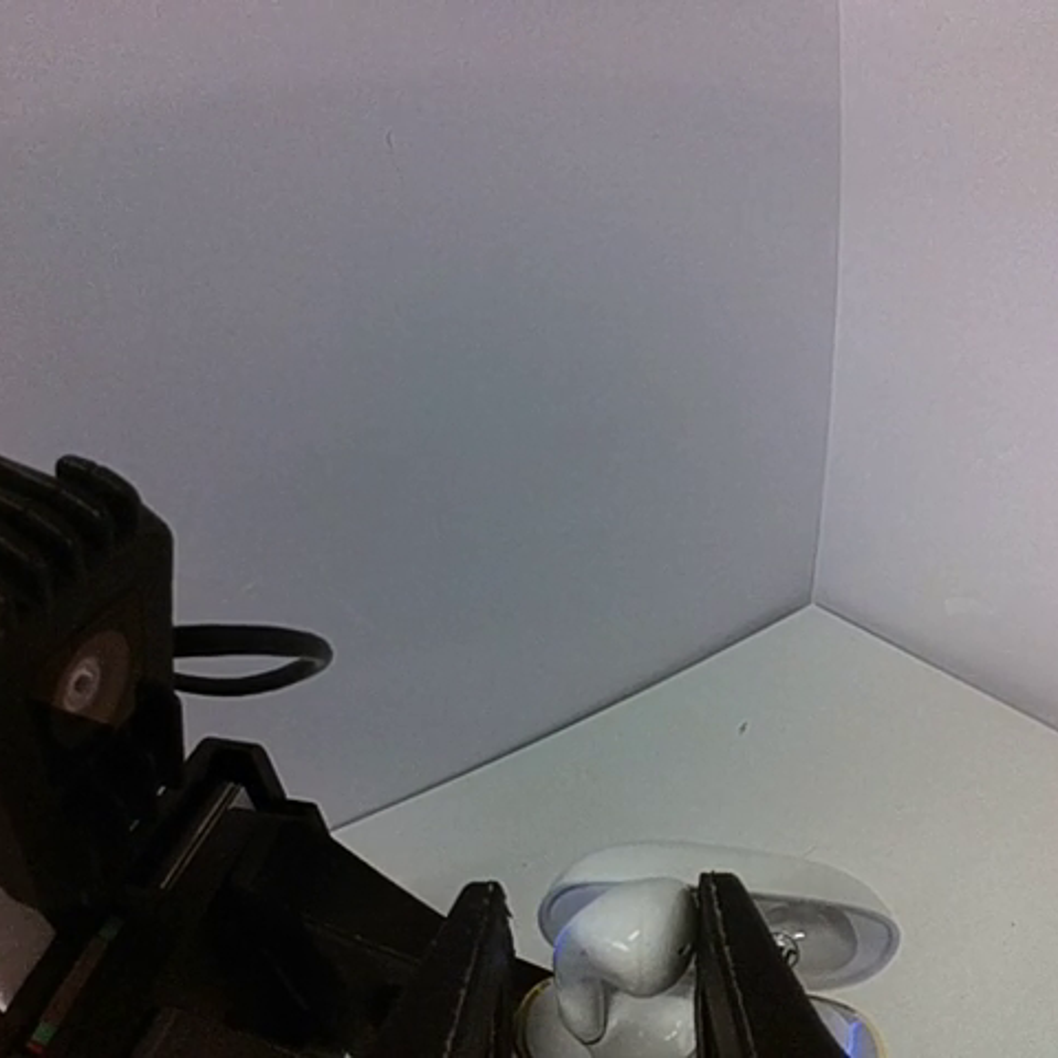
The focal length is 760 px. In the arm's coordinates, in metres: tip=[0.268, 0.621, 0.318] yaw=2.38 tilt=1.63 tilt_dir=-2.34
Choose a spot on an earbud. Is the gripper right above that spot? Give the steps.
Earbud: pixel (631, 937)
Going straight down, the gripper lands at: (603, 920)
Error right in the picture ≈ 0.003 m
Error up in the picture ≈ -0.004 m
Picture right, in the arm's axes = (cos(yaw), sin(yaw)) = (cos(2.38), sin(2.38)) = (-0.724, 0.690)
Picture up, in the arm's axes = (-sin(yaw), cos(yaw)) = (-0.690, -0.724)
Move = error right × picture right + error up × picture up = 0.003 × (-0.724, 0.690) + (-0.004) × (-0.690, -0.724) = (0.001, 0.005) m
Goal = tip + move = (0.268, 0.621) + (0.001, 0.005) = (0.269, 0.626) m
Distance to move = √(0.001² + 0.005²) = 0.005 m
Lined up (within 0.02 m)? 0.005 < 0.02, so yes
